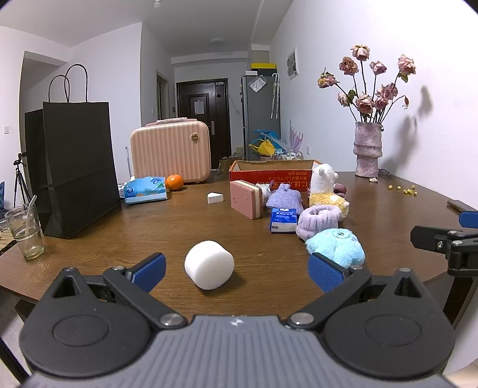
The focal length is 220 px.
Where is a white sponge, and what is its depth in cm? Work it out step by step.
Position in the image: (209, 265)
Edge pixels: (192, 281), (224, 249)
Span in pixels = √((224 - 192)² + (281 - 249)²) = 45 px
Physical span ≈ 5.7 cm
Distance from the camera = focal length · physical span / span in pixels = 220 · 5.7 / 45 = 27.9 cm
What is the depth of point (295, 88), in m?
2.354
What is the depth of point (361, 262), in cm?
28.7
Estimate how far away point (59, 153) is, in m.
0.385
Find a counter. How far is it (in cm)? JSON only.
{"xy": [149, 227], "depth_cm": 48.7}
